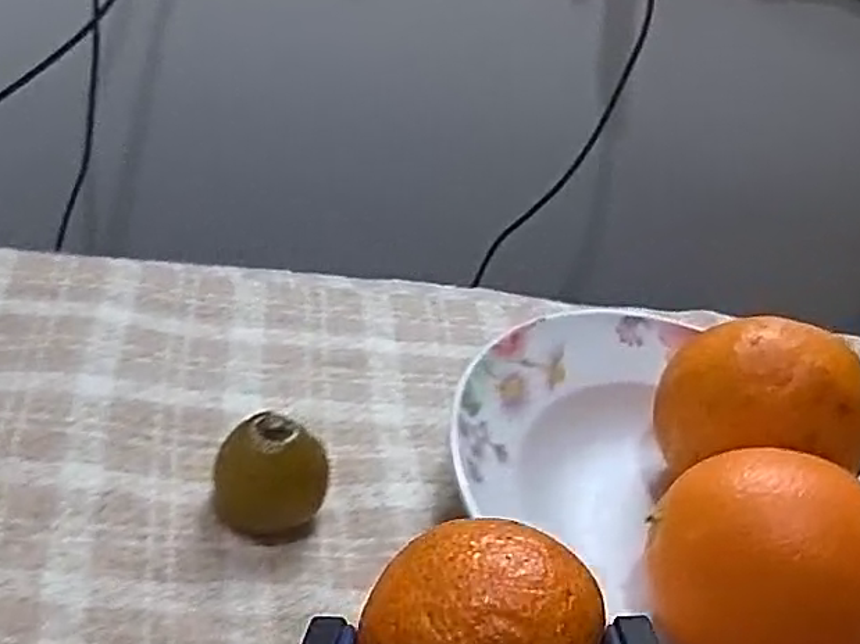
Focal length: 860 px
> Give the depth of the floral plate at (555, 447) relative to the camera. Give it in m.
0.27 m
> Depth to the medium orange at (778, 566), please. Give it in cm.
19 cm
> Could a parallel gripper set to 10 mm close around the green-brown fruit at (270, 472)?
no
